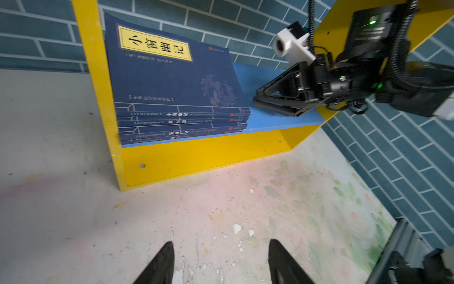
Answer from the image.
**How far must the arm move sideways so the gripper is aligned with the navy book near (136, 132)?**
left by 9.6cm

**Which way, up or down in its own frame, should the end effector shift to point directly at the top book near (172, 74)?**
up

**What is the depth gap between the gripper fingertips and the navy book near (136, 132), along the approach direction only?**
11.6cm

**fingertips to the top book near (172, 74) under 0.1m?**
no

